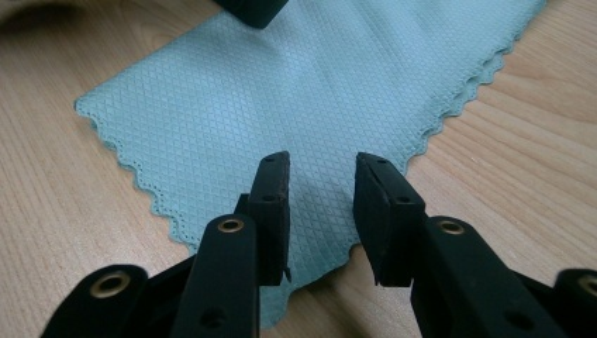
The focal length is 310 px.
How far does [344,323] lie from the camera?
0.306 feet

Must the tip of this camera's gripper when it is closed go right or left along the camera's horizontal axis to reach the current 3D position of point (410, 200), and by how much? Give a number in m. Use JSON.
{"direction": "right", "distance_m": 0.017}

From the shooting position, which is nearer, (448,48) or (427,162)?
(427,162)

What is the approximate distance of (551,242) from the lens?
10.5 cm

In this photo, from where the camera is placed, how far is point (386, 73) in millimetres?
147

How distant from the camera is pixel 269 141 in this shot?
12.8 centimetres

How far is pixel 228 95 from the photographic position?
0.465 feet

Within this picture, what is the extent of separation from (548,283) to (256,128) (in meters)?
0.117

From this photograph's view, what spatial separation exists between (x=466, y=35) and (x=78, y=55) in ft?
0.672

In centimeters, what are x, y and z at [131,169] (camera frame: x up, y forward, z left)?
(0.0, 12.3, 6.7)

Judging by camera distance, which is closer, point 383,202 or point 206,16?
point 383,202

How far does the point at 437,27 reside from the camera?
0.165 meters

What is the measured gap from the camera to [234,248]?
0.062 m

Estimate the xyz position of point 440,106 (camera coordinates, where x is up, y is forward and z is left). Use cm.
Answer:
(2.8, 13.6, -6.3)

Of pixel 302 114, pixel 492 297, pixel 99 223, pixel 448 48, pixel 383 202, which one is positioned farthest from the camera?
pixel 448 48

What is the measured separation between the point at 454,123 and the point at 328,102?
2.17 inches

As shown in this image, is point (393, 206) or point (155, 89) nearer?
point (393, 206)

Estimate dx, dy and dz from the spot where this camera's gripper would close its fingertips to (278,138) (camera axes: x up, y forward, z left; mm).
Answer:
(19, 16, 17)

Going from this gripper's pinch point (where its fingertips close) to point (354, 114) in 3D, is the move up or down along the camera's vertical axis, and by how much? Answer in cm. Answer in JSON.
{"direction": "up", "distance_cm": 3.0}

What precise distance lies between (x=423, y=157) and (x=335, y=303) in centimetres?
6.7

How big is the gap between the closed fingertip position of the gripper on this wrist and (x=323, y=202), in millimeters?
6

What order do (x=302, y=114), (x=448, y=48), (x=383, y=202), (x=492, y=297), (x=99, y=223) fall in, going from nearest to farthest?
(x=492, y=297) → (x=383, y=202) → (x=99, y=223) → (x=302, y=114) → (x=448, y=48)

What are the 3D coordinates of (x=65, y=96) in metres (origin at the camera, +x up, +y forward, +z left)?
(0.034, 0.144, 0.111)

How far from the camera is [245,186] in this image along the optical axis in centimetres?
11.5

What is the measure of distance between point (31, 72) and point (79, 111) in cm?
4.5

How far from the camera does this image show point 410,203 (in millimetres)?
68
